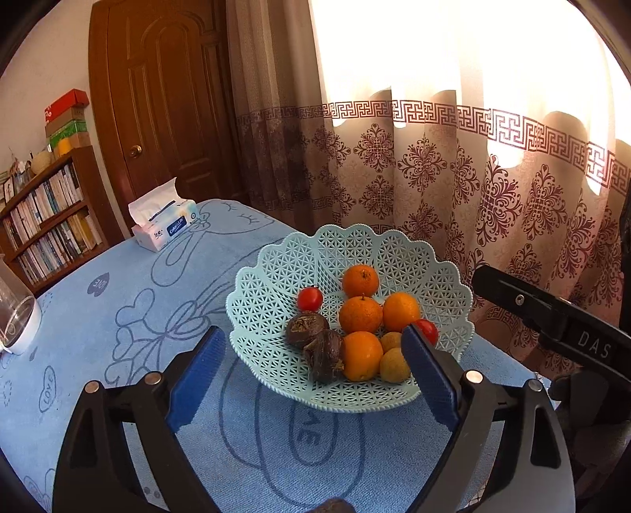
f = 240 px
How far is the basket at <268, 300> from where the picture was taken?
23.9 cm.

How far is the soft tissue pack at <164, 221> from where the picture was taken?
39.0 cm.

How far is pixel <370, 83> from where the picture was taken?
51.4 cm.

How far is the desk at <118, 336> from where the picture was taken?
23.1 cm.

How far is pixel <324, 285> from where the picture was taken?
27.7 cm.

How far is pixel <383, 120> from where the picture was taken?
57.9 cm.

